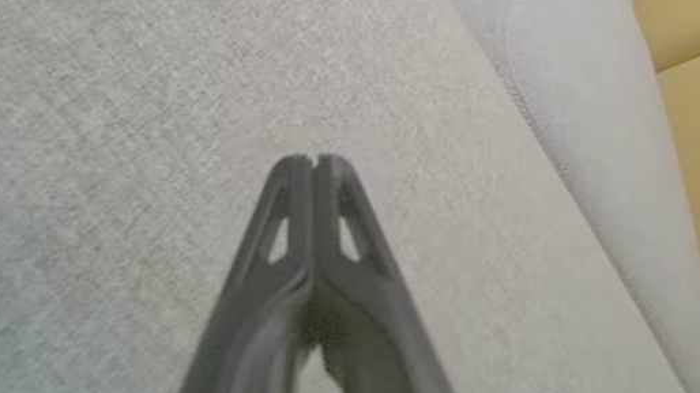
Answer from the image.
Which is at a greater distance from the camera, the spot at pixel column 375, row 118 or the spot at pixel column 662, row 0?
The spot at pixel column 662, row 0 is more distant.
farther from camera: the spot at pixel column 561, row 143 or the spot at pixel column 74, row 354?
The spot at pixel column 561, row 143 is further away.
The spot at pixel column 613, row 135 to the spot at pixel column 662, row 0, how far?
Best guess: 138.8 centimeters.
